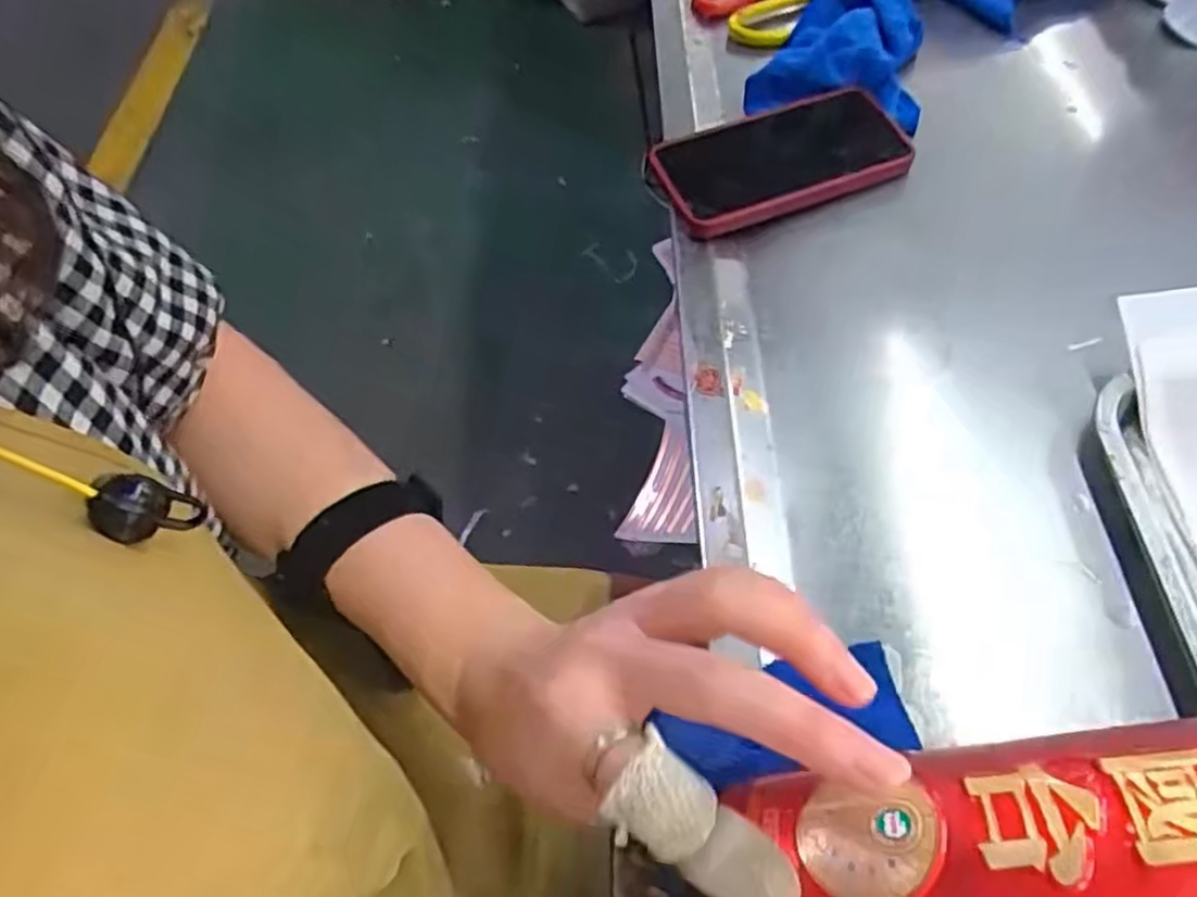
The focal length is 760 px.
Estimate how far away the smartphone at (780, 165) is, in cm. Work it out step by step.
Edge pixels: (666, 198), (897, 125)
True size across the view ≈ 16.1 cm
Size in pixels = √((897 − 666)² + (198 − 125)²) = 242 px
Depth = focal length × true size ÷ size in pixels = 760 × 16.1 ÷ 242 = 50.6 cm
